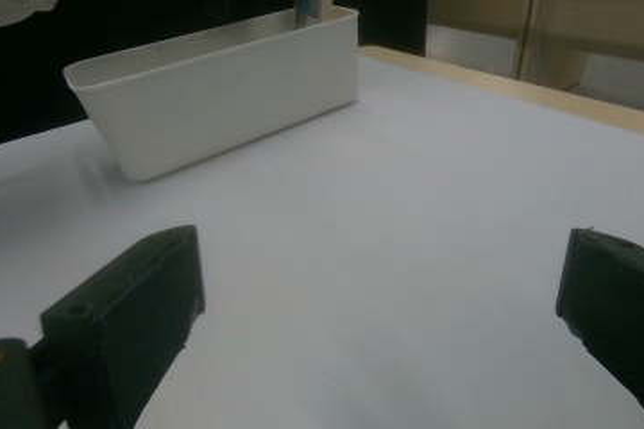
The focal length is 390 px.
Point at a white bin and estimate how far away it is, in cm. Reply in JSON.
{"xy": [183, 95], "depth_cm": 33.7}
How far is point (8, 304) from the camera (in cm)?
25.5
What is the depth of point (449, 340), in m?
0.20
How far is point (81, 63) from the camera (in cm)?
36.7
